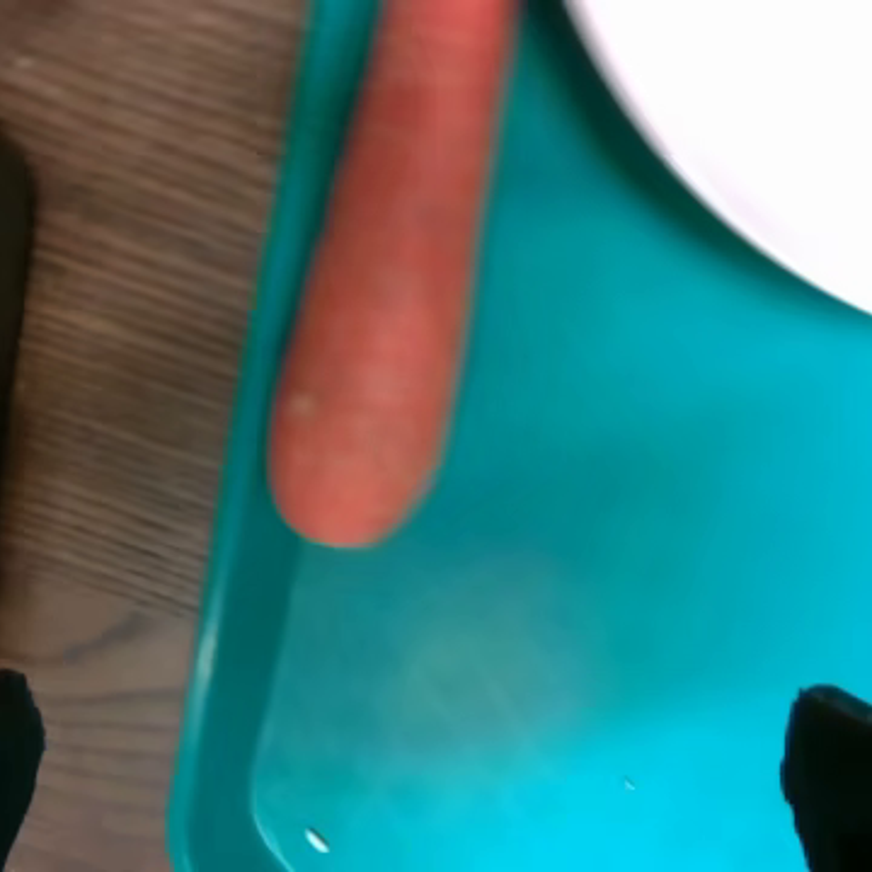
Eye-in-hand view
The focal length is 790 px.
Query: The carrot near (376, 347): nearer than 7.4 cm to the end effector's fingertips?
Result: yep
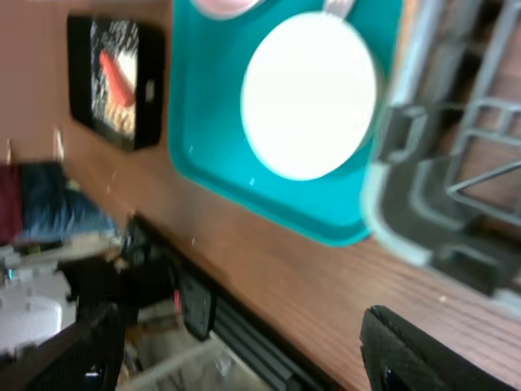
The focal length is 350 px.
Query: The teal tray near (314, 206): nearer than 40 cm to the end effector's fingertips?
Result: yep
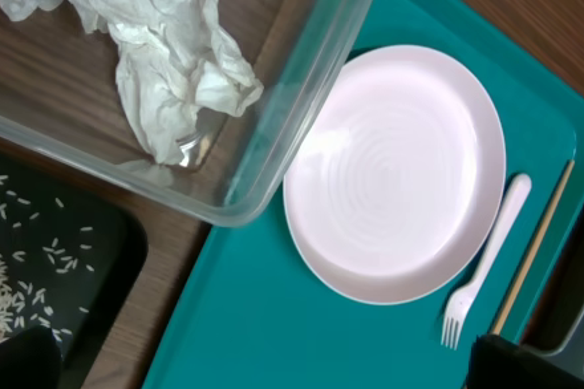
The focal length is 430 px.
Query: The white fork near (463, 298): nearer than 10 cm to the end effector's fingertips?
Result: nope
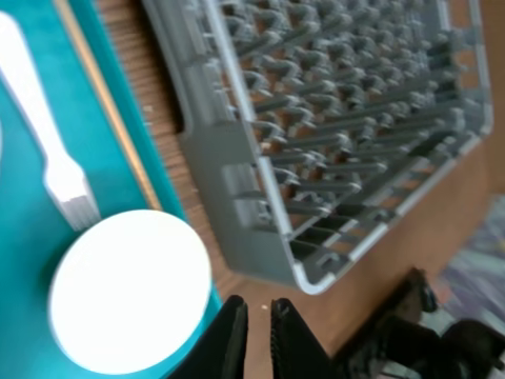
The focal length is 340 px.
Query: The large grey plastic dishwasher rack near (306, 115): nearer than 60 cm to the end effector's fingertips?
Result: yep
